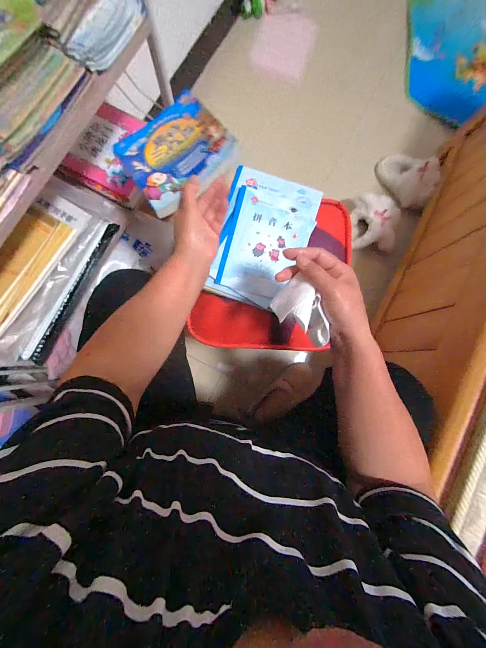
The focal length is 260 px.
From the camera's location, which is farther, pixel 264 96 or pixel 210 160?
pixel 264 96

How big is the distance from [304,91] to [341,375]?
4.913 ft

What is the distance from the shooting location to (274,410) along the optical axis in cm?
75.4

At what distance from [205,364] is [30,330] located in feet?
1.55

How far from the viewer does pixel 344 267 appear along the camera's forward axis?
1.055 feet

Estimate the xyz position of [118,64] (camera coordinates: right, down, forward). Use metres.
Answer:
(-0.192, -0.401, 0.397)

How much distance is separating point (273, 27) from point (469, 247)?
1241 mm

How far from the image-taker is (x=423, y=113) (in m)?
1.13

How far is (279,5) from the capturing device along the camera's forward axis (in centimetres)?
103.1

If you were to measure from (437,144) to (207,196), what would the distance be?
4.106 feet

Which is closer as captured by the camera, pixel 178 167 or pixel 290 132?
pixel 178 167

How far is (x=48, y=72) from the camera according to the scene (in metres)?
0.33

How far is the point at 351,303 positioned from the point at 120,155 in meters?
0.44

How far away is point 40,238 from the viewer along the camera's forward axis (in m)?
0.45

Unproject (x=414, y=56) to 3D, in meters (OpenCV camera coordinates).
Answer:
(0.780, -1.217, 1.167)

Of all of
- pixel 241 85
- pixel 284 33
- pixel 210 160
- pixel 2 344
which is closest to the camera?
pixel 210 160

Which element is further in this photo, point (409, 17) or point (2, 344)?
point (409, 17)

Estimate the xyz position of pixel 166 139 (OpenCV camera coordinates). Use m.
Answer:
(-0.124, -0.301, 0.419)

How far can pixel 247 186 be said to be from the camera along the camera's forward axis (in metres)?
0.50

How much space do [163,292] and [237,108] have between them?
1.42 meters

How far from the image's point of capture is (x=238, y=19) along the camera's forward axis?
106.0 cm

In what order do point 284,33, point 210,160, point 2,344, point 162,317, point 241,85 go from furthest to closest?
point 241,85
point 284,33
point 2,344
point 210,160
point 162,317

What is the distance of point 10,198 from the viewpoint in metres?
0.35
